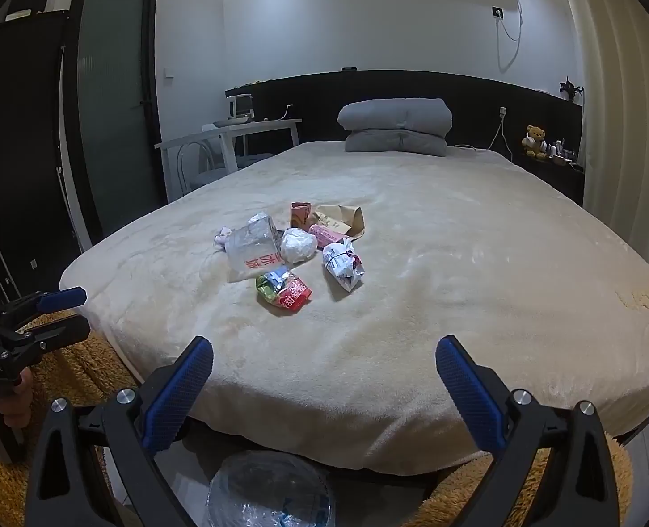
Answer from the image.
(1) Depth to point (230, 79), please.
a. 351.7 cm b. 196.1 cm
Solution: b
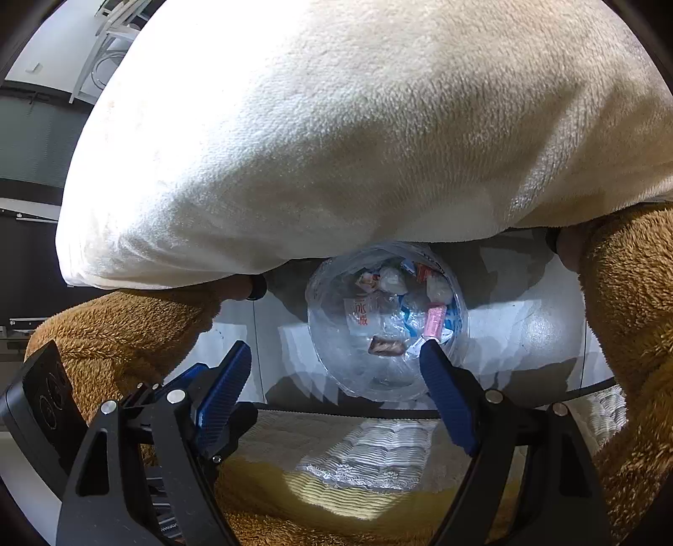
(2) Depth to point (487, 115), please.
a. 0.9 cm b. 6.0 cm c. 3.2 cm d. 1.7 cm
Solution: b
